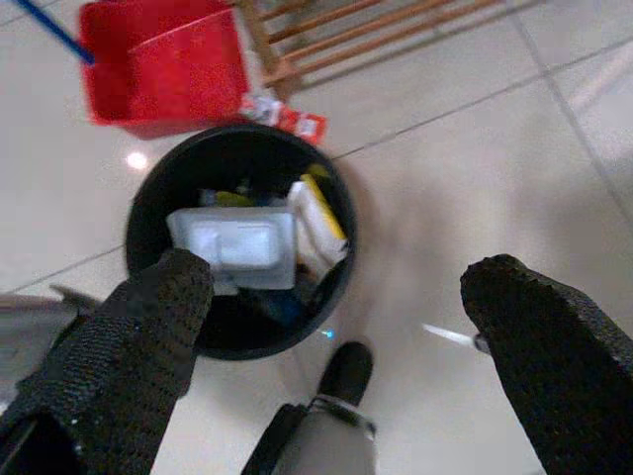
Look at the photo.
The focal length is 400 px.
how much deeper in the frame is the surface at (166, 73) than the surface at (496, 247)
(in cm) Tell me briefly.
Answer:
Close to 14 centimetres.
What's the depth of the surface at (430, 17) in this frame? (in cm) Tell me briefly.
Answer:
72 centimetres.
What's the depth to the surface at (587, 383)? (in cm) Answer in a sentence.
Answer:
The depth is 7 centimetres.
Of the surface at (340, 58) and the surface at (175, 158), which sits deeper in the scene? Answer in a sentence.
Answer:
The surface at (340, 58) is the more distant one.
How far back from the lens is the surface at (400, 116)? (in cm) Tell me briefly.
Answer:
70 centimetres or so.
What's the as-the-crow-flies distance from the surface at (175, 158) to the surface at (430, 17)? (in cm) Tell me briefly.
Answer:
Straight line: 53 centimetres.
